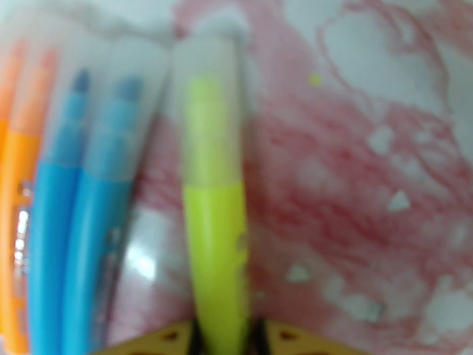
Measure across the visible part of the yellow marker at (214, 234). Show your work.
Actual span ≈ 1.6 cm
Opposite edges: (186, 236), (247, 233)
Span in the image = √((247 − 186)² + (236 − 233)²) = 61 px
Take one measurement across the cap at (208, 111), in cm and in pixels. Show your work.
Actual span ≈ 1.5 cm
Opposite edges: (181, 113), (239, 110)
Span in the image = √((239 − 181)² + (113 − 110)²) = 58 px
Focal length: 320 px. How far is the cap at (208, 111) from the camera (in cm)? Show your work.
Depth = focal length × actual span ÷ span in the image = 320 × 1.5 ÷ 58 = 8.3 cm
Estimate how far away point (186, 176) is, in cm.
7.8
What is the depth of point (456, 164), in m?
0.080
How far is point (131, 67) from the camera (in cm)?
8.2
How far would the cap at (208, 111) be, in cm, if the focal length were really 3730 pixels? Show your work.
Depth = focal length × actual span ÷ span in the image = 3730 × 1.5 ÷ 58 = 96.5 cm
